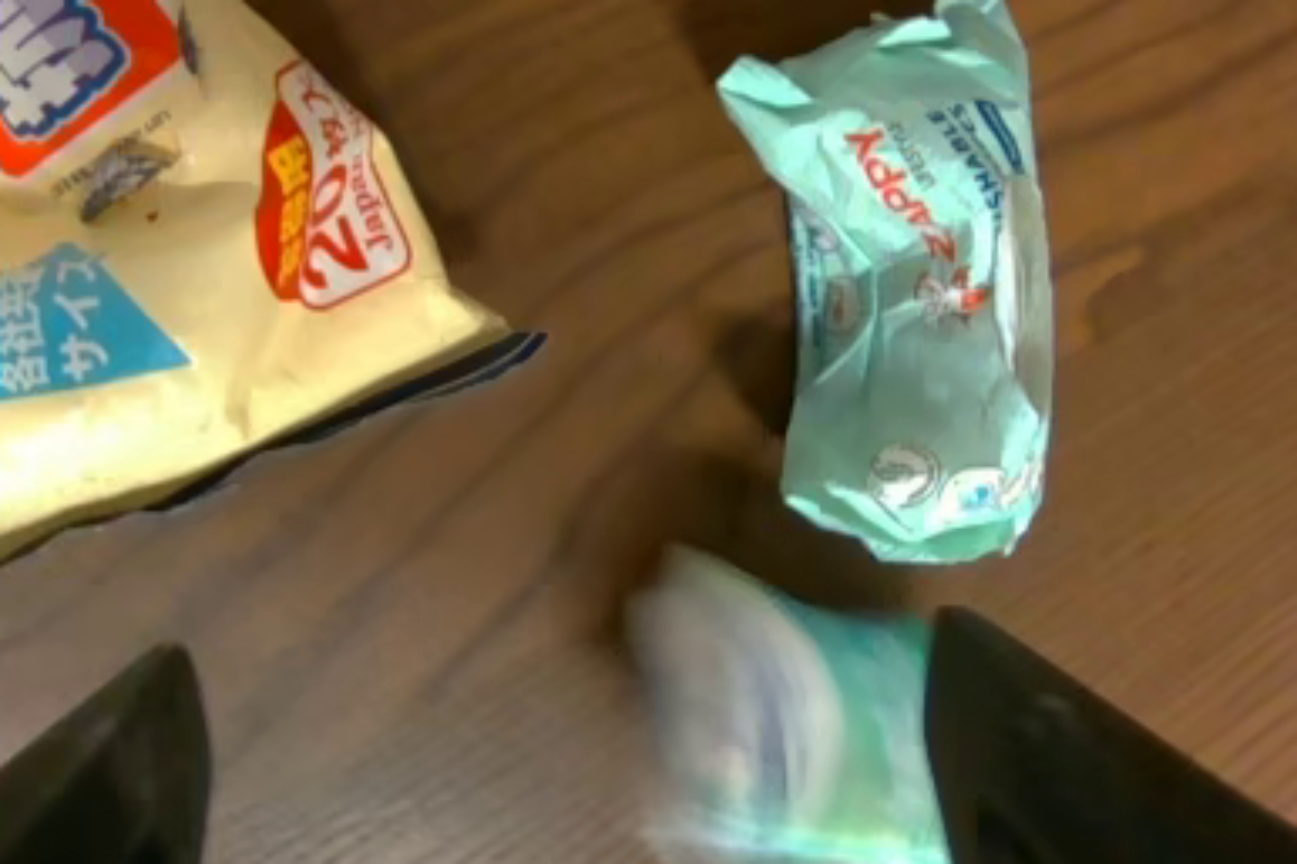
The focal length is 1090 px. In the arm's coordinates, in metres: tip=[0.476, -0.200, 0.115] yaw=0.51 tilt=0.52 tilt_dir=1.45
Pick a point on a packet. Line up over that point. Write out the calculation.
Packet: pixel (888, 122)
Where the gripper would land: (336, 497)
Error right in the picture ≈ 0.100 m
Error up in the picture ≈ 0.072 m
Picture right, in the arm's axes = (cos(yaw), sin(yaw)) = (cos(0.51), sin(0.51)) = (0.873, 0.488)
Picture up, in the arm's axes = (-sin(yaw), cos(yaw)) = (-0.488, 0.873)
Move = error right * picture right + error up * picture up = 0.100 * (0.873, 0.488) + 0.072 * (-0.488, 0.873) = (0.052, 0.112) m
Goal = tip + move = (0.476, -0.200) + (0.052, 0.112) = (0.528, -0.088) m
Distance to move = sqrt(0.052^2 + 0.112^2) = 0.123 m
Lined up already (within 0.02 m)? 0.123 >= 0.02, so no
